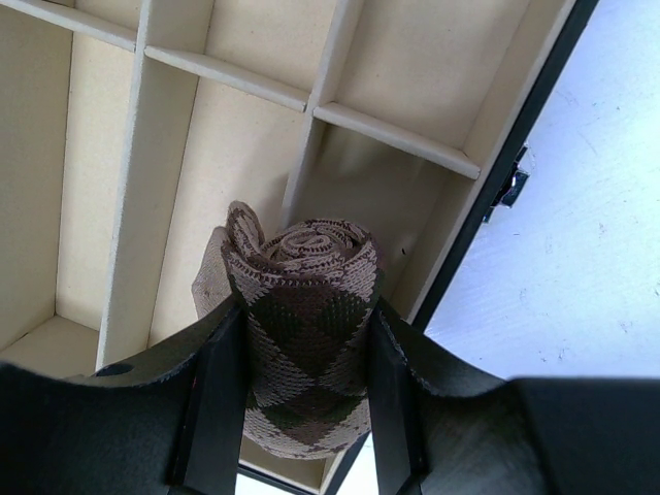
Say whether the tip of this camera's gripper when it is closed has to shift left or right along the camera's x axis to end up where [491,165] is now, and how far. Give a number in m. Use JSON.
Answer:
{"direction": "right", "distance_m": 0.057}

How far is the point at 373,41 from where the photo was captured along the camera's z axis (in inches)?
6.11

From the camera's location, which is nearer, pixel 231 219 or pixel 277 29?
pixel 231 219

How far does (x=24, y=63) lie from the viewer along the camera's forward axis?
155 mm

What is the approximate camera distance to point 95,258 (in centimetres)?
21.4

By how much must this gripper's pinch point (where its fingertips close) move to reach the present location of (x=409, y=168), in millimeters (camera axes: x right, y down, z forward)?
(40, -52, 22)

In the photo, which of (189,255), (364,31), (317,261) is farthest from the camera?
(189,255)

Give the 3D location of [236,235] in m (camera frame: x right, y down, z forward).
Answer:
(-0.029, -0.005, 0.127)

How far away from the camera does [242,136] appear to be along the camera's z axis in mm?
177

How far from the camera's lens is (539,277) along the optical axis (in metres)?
0.186

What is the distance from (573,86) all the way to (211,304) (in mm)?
160

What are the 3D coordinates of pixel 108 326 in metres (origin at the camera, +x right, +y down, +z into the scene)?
(-0.095, 0.033, 0.172)

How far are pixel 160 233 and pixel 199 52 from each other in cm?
8.2

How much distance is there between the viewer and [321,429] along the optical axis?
0.408 feet

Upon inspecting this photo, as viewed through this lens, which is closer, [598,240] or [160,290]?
[598,240]

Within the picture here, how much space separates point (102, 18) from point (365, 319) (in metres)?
0.166

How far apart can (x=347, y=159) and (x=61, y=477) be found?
6.09 inches

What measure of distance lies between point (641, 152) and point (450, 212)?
86 millimetres

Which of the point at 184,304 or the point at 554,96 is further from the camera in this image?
the point at 184,304

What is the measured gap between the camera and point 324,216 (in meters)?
0.184

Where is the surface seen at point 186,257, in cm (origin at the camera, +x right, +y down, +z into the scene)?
(-7.2, 0.4, 20.4)

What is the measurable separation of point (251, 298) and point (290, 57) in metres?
0.104

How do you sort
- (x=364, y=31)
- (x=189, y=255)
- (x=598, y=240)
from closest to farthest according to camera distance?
(x=364, y=31) < (x=598, y=240) < (x=189, y=255)

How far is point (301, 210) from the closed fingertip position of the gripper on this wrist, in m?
0.051

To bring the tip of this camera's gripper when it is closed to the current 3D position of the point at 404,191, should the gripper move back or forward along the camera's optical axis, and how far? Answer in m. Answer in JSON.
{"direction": "forward", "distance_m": 0.026}

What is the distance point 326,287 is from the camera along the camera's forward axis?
0.352ft

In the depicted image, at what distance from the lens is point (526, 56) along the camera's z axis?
12.3cm
